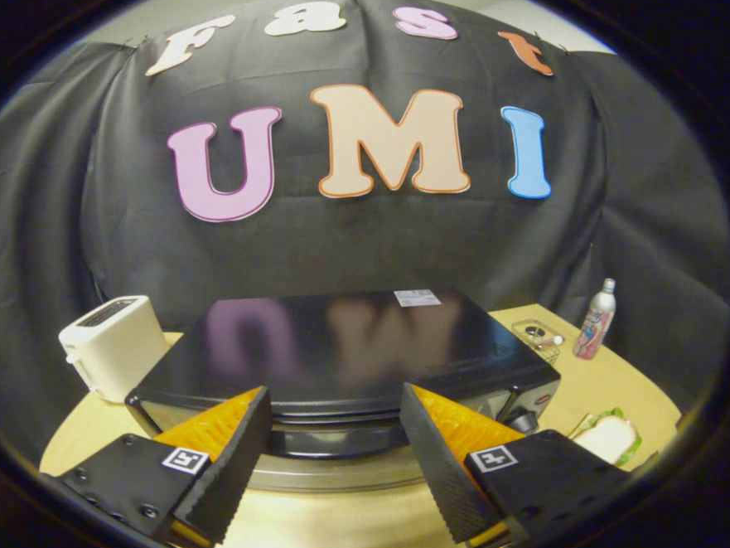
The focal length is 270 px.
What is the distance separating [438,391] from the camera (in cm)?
15.4

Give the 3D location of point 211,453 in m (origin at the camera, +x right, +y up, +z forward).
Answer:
(-0.052, -0.072, 0.063)

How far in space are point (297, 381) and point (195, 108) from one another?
71.5 centimetres

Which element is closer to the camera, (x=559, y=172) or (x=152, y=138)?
(x=152, y=138)

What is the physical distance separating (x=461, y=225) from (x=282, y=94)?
0.551m

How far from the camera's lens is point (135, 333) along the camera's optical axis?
1.115 feet

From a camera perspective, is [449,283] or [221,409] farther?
[449,283]

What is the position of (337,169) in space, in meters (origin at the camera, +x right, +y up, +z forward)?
(-0.055, 0.257, 0.540)

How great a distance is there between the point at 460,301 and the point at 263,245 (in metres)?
0.451

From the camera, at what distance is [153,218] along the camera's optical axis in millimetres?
517

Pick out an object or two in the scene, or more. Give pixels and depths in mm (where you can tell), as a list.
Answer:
- slim bottle (596, 308)
- white pop-up toaster (111, 346)
- round wooden table (347, 532)
- black toaster oven (339, 341): 218 mm
- small clear container (539, 337)
- door (335, 441)

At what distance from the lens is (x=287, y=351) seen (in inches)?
7.97

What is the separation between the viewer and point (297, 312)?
0.899 feet

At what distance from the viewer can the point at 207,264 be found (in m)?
0.575

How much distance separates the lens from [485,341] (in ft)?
0.689

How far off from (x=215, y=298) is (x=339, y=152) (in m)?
0.493

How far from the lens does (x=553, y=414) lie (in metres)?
0.288
